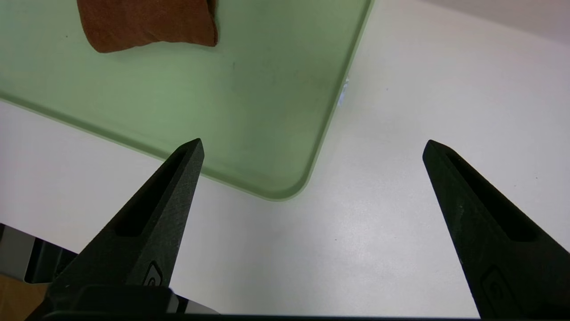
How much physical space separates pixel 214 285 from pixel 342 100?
0.777ft

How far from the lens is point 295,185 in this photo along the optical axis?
0.296 metres

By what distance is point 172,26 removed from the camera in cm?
25.2

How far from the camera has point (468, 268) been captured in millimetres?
84

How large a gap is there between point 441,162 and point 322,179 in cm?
19.4

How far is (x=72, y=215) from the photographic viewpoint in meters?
0.321

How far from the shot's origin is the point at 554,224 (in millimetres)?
277

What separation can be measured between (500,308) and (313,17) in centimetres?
27.6

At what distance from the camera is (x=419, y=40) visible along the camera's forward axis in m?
0.274

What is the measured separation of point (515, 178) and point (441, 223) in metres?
0.081

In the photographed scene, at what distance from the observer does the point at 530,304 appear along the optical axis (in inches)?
2.39

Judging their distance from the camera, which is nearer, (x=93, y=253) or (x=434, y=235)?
(x=93, y=253)

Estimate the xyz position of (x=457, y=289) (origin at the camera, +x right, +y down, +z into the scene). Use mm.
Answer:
(172, 129, 290)

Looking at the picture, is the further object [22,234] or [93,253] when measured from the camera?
[22,234]

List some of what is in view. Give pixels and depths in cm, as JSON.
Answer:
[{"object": "white table", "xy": [356, 249], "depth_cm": 29.6}]

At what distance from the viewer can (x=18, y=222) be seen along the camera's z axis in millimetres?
329

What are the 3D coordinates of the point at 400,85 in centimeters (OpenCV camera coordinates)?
(11.0, -7.5, 27.9)

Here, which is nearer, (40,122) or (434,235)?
(434,235)
